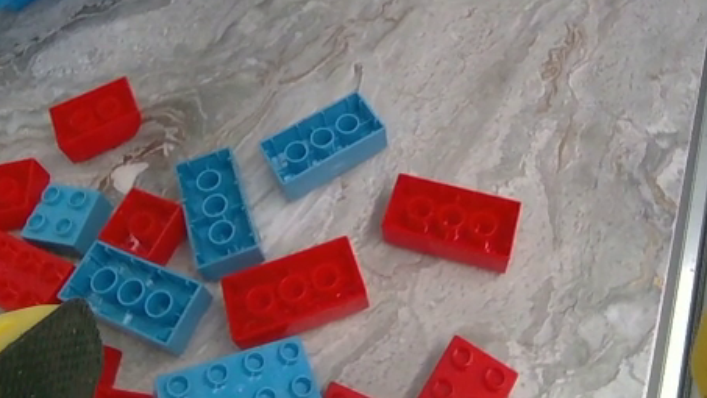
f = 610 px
> What is the separation between the fingertips and the blue lego at pixel (344, 135)?
Roughly 0.245 m.
> Quick one: fingertip distance to the red lego at pixel (277, 298)?
Distance is 0.208 m.
> Gripper needs to go left or right to reach the marble at pixel (523, 36)?
From what I can see, right.
> remaining gripper advance to the marble at pixel (523, 36)?
Close to 0.312 m.
